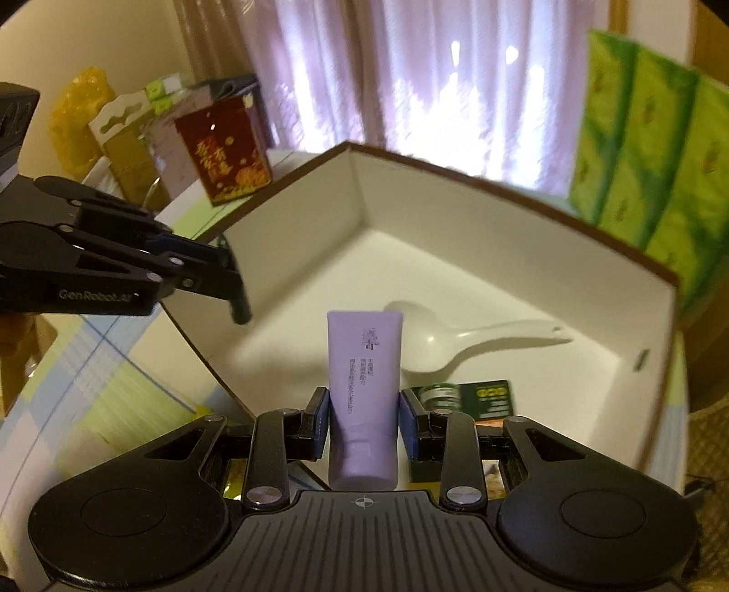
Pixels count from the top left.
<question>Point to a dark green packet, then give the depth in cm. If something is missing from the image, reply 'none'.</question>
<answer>(490, 399), 26.6 centimetres</answer>
